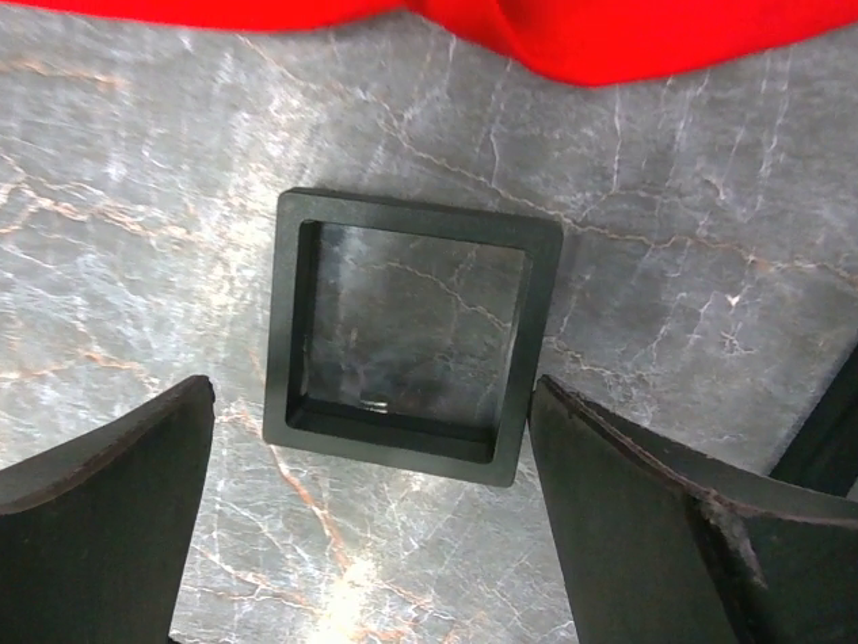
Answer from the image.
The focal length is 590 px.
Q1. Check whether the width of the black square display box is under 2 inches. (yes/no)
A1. no

